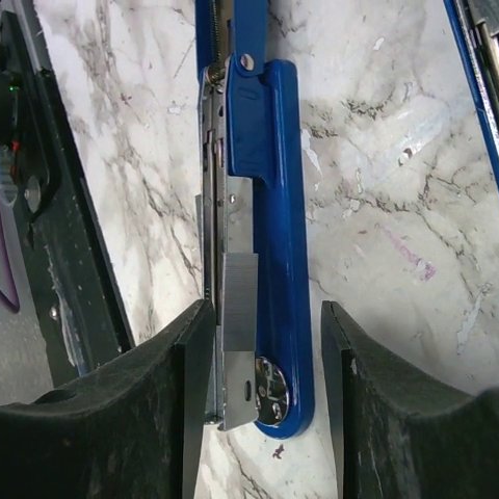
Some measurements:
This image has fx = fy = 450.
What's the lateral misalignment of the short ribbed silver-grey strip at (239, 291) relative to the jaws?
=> 1.1 centimeters to the left
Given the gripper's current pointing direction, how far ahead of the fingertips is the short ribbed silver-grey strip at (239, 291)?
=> 1.3 centimeters
